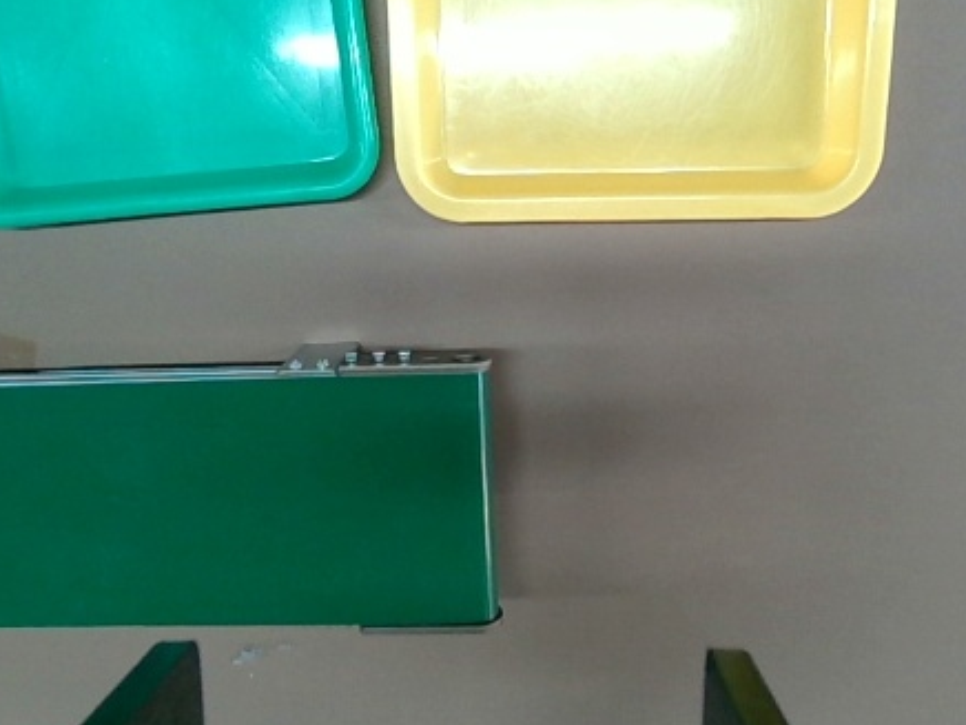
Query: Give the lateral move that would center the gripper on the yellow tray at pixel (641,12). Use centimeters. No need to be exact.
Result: right by 8 cm
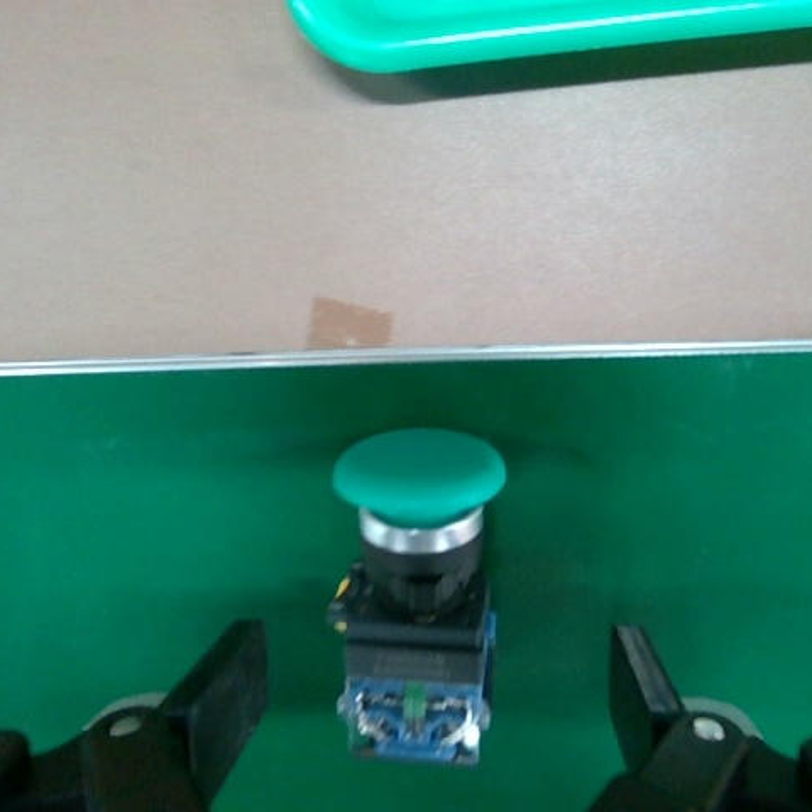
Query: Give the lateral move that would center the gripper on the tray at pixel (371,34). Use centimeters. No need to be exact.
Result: left by 2 cm
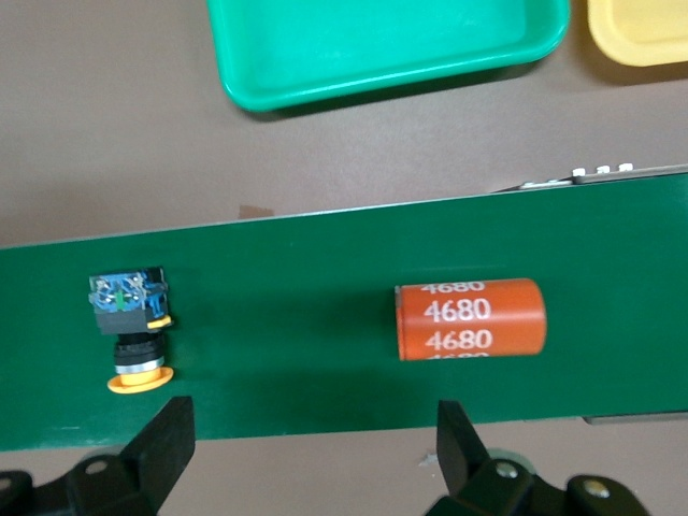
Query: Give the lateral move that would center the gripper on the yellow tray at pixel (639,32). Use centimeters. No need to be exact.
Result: right by 23 cm
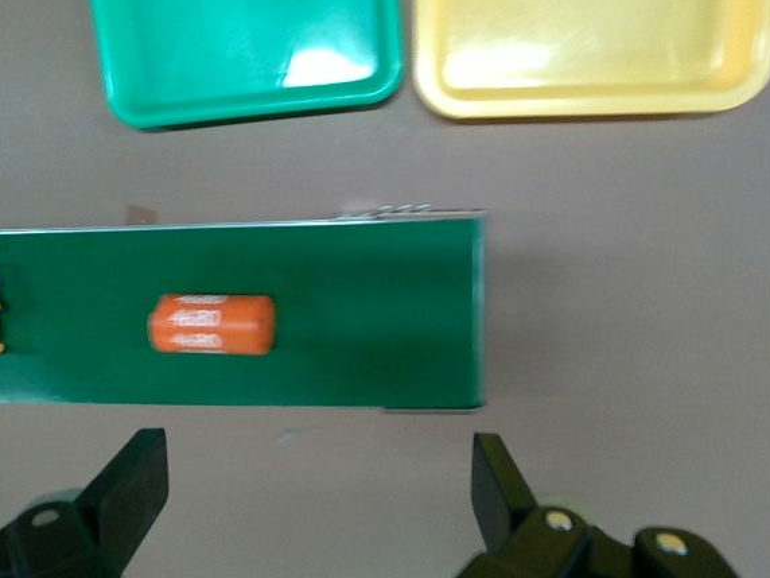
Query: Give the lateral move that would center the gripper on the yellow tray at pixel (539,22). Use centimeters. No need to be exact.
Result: right by 16 cm
